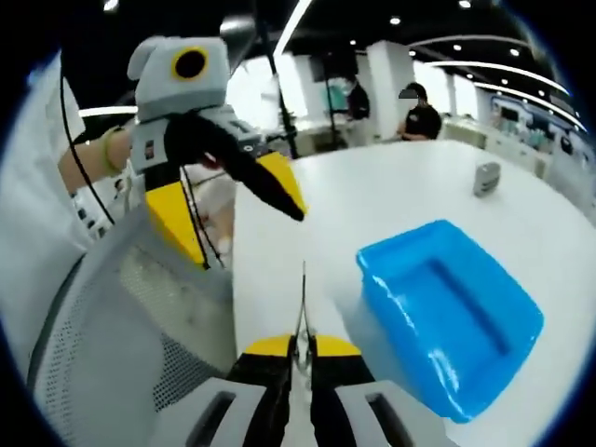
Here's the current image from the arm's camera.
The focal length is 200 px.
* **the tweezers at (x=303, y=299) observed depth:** 0.200 m.
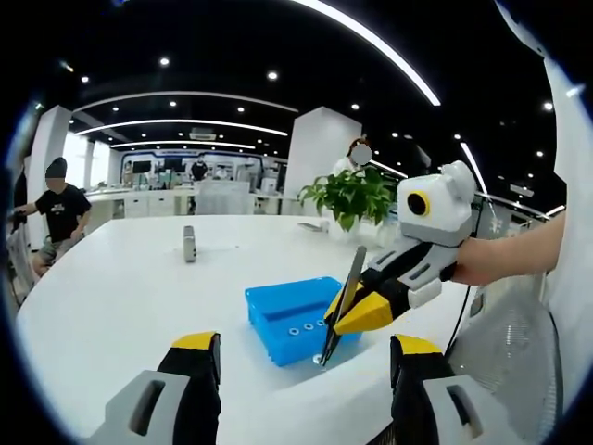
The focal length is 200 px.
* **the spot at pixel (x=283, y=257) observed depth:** 0.575 m.
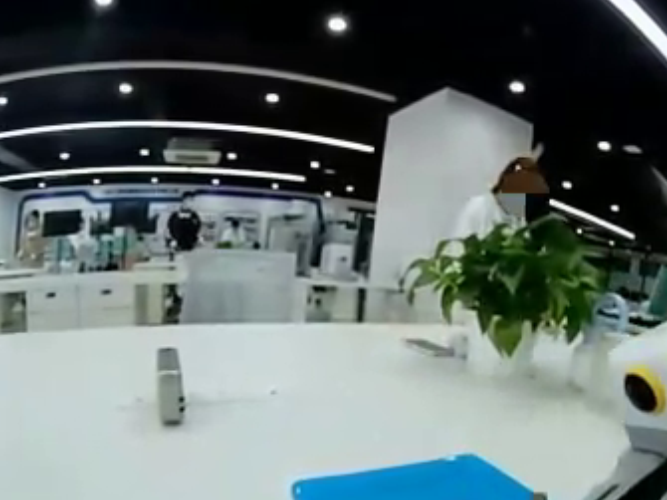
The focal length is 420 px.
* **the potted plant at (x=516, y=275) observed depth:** 0.670 m.
